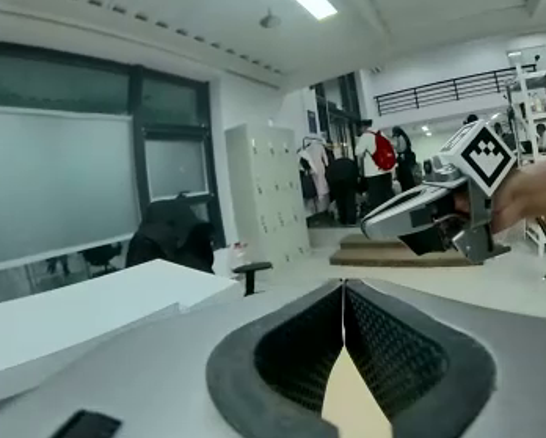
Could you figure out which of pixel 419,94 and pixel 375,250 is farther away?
pixel 419,94
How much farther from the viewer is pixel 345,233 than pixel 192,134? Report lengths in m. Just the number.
0.53
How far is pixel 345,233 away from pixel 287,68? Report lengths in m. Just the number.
2.79
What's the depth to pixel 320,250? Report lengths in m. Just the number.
3.50
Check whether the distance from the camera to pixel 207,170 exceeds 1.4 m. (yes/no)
yes
